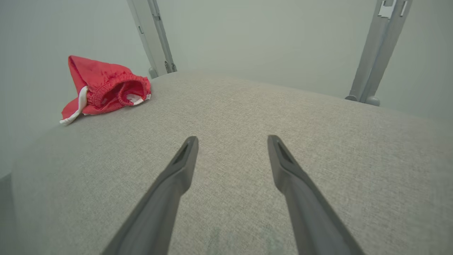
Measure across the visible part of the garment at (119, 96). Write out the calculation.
Real size ~ 15.5 cm
Edges: (76, 90), (145, 100)
Size in the image = sqrt((145 - 76)**2 + (100 - 90)**2) = 70 px
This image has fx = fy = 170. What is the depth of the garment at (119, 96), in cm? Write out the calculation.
Distance = focal length * real size / size in the image = 170 * 15.5 / 70 = 37.6 cm
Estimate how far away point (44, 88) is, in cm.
69.7
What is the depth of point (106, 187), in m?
0.225
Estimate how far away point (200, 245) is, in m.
0.155
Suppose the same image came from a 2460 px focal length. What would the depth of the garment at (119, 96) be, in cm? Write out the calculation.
Distance = focal length * real size / size in the image = 2460 * 15.5 / 70 = 544.7 cm
